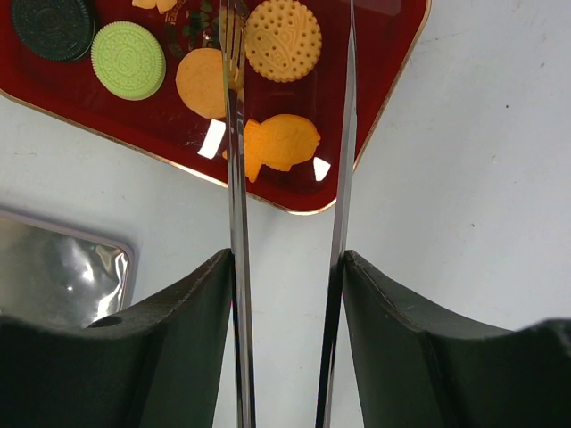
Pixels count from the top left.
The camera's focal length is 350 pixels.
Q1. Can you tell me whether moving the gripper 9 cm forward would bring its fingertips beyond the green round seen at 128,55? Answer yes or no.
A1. No.

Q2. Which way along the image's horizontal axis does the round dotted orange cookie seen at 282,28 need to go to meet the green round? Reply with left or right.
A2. left

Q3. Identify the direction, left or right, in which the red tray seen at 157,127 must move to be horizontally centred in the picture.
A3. right

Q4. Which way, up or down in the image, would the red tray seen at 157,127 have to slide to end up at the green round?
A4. up

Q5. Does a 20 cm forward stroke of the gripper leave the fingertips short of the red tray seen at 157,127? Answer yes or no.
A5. No.

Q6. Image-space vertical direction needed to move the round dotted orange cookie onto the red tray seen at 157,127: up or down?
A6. down

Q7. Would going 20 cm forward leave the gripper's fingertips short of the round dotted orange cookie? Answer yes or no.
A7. No.

